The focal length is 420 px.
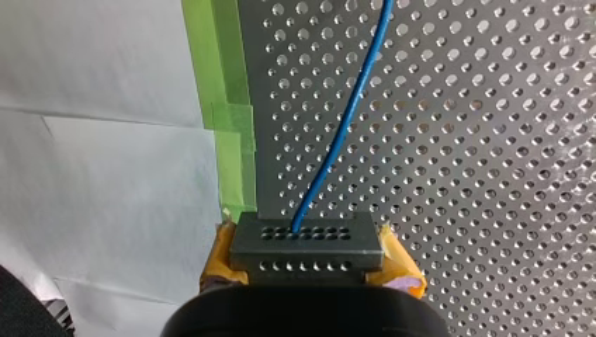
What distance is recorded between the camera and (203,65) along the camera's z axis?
0.38 m

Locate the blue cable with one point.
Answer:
[352,106]

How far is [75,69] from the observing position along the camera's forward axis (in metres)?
0.42

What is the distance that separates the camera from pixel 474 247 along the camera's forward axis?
0.40 meters

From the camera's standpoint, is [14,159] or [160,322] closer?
[14,159]

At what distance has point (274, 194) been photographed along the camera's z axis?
0.42 m

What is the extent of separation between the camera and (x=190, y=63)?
38.6cm

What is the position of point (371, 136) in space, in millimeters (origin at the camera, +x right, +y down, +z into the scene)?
(64, -39, 378)

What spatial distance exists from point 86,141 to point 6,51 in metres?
0.12

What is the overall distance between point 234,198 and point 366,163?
0.14m

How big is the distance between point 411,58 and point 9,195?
0.50 meters

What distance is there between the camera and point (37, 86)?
44.3 cm

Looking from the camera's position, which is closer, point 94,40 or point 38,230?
point 94,40

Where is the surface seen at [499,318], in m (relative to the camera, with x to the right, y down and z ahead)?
(0.202, 0.139, 0.429)

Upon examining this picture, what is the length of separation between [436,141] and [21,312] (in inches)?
22.92

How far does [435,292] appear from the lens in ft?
1.42

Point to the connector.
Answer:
(305, 239)

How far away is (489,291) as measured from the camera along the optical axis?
16.47 inches

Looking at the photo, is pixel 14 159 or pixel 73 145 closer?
pixel 73 145
